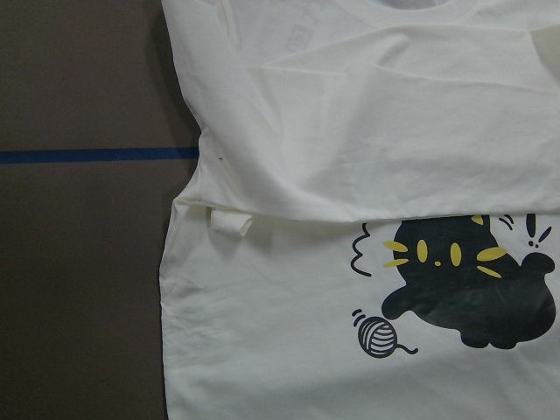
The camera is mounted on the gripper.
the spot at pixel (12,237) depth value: 29.5 cm
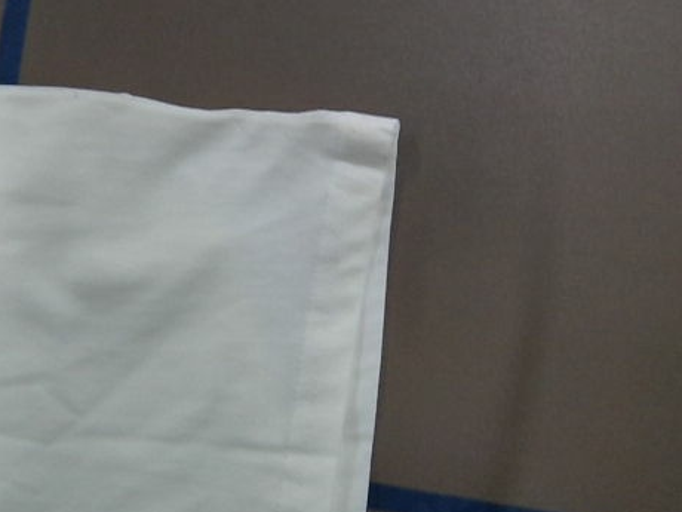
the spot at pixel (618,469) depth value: 25.1 cm
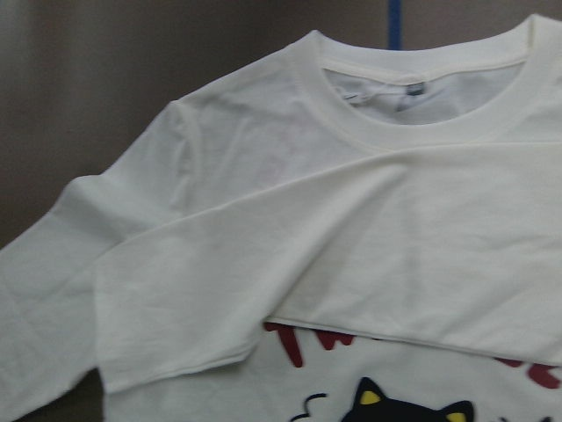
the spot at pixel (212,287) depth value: 32.4 cm
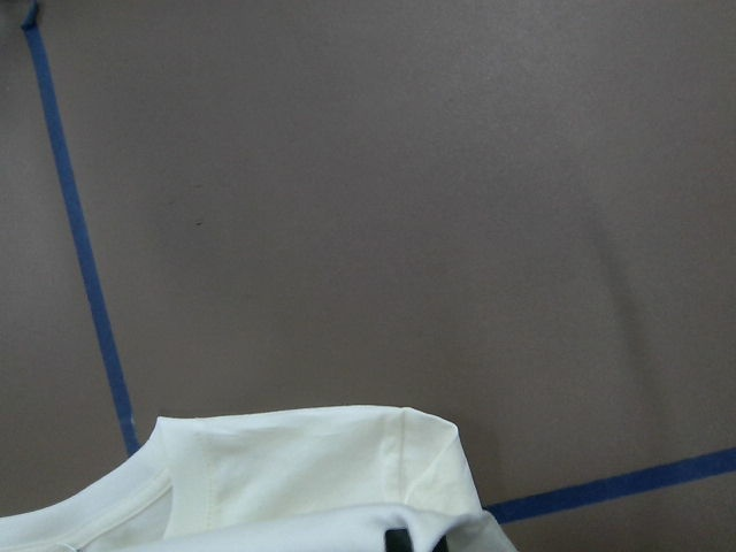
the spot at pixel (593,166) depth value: 25.5 cm
